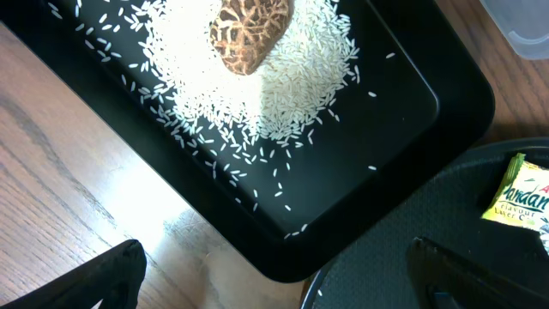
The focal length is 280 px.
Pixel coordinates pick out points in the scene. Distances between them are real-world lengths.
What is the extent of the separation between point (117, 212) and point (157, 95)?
9.8 cm

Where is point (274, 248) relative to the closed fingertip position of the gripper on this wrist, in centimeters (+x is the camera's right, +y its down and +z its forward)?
(0.0, 4.0, 12.4)

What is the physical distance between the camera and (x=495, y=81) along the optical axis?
20.9cm

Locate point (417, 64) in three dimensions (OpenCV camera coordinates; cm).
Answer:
(10.1, -6.5, 19.9)

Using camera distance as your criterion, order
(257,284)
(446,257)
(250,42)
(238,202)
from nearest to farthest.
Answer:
(446,257)
(250,42)
(238,202)
(257,284)

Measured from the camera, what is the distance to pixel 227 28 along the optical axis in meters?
0.167

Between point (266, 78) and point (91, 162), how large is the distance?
0.474 ft

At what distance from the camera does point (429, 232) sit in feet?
0.756

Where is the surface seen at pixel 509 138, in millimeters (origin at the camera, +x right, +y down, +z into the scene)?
(186, -13, 220)

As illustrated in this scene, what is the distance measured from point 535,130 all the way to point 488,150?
1.89 inches

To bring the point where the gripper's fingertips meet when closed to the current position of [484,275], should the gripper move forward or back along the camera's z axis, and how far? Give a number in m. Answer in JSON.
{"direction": "back", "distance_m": 0.027}

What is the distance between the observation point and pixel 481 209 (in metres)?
0.229

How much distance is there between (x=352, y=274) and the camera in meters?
0.235

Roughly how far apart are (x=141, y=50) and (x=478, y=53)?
0.242 meters

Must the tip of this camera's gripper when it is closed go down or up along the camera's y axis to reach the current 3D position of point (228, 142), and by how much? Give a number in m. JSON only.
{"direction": "up", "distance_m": 0.043}

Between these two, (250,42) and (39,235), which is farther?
(39,235)

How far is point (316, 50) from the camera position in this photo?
194mm

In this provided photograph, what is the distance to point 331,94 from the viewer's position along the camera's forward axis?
0.663 feet

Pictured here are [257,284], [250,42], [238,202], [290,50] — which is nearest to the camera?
[250,42]

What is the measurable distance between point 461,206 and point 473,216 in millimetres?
15

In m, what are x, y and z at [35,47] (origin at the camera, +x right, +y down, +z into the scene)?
(-0.136, -0.061, 0.156)

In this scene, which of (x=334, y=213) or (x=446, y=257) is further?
(x=334, y=213)

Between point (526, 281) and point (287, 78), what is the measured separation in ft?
0.905

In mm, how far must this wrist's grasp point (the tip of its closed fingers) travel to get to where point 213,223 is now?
96

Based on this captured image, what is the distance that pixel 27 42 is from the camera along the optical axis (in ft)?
0.501

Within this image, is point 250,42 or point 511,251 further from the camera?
point 511,251

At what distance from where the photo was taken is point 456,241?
234 mm
